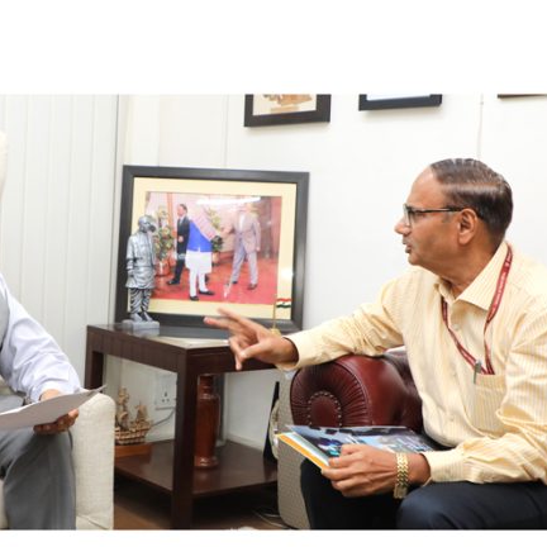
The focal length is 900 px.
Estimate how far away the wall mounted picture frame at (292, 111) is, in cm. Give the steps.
Opposite edges: (244, 110), (331, 110)
Real span ≈ 33.1 cm
Apparent span = 331 - 244 = 87 px
Distance = focal length × real span / apparent span = 900 × 33.1 / 87 = 342.4 cm
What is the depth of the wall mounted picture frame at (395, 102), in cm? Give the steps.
Opposite edges: (358, 103), (442, 101)
Real span ≈ 28.1 cm
Apparent span = √((442 - 358)² + (103 - 101)²) = 84 px
Distance = focal length × real span / apparent span = 900 × 28.1 / 84 = 301.1 cm
